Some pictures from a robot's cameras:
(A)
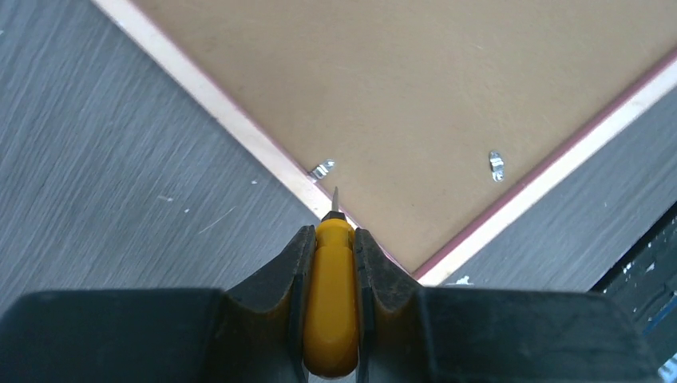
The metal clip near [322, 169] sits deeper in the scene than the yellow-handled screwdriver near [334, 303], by 16 cm.
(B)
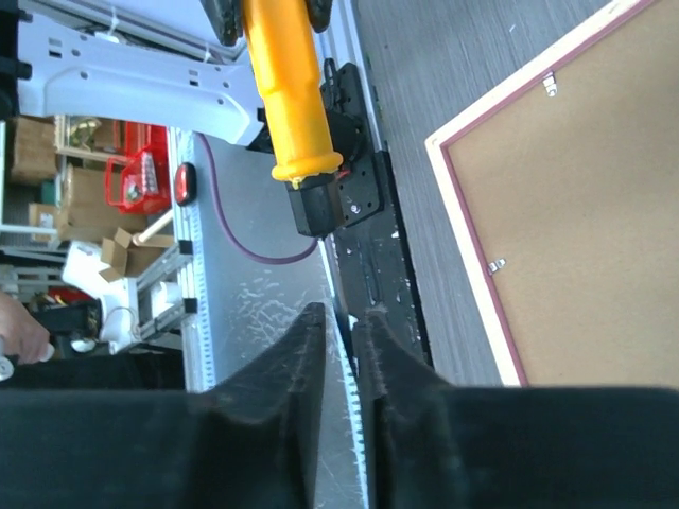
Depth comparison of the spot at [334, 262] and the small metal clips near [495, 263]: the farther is the spot at [334, 262].
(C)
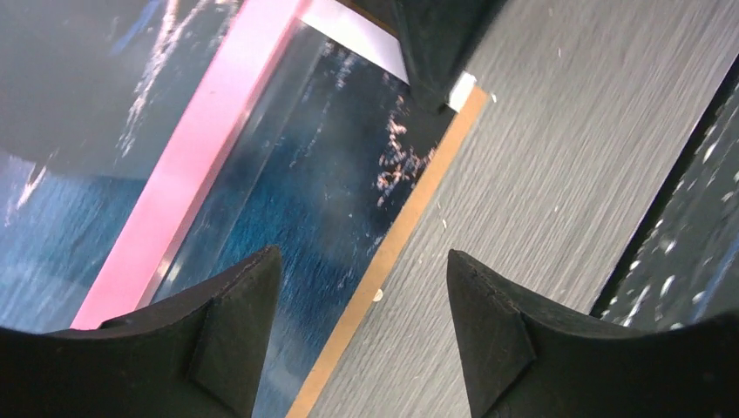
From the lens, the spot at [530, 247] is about 23 cm away.
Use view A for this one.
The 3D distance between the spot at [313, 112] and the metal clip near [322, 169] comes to 4 cm.
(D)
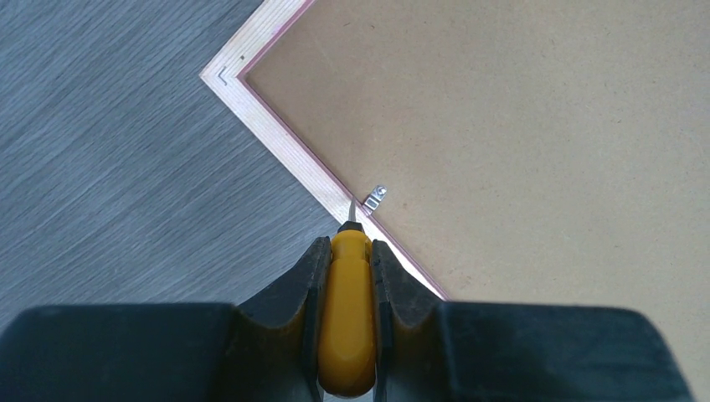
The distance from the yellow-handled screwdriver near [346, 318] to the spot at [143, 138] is 20 cm.
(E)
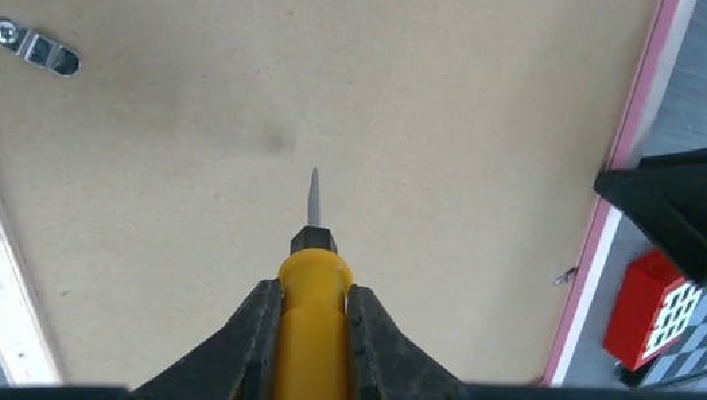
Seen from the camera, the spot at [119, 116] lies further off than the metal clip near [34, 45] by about 2 cm.
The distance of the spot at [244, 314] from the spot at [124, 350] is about 13 cm.
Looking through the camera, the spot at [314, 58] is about 21 cm away.
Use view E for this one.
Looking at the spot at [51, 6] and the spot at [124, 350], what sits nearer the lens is the spot at [51, 6].
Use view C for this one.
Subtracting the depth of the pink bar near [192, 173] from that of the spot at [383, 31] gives 3 cm.
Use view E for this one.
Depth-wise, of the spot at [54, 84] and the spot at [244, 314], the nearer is the spot at [244, 314].
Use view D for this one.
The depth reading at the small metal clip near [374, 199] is 23 cm.
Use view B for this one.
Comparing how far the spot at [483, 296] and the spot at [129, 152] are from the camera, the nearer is the spot at [483, 296].
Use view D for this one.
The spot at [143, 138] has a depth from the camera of 23 cm.
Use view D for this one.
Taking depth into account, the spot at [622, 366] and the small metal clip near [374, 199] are 20 cm apart.
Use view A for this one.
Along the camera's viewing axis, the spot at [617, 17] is 24 cm out.
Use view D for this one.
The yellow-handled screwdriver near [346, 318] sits 9 cm from the camera.
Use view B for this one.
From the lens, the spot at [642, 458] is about 3 cm away.
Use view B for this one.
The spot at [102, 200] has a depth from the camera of 329 cm.
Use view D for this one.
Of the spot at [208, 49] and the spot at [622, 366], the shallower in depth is the spot at [622, 366].
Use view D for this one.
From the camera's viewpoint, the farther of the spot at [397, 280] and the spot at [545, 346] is the spot at [397, 280].
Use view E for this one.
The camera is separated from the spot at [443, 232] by 29 cm.
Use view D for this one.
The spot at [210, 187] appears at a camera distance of 24 cm.
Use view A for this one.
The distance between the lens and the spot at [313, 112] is 24 cm.
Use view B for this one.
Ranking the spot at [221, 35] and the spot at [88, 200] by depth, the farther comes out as the spot at [88, 200].
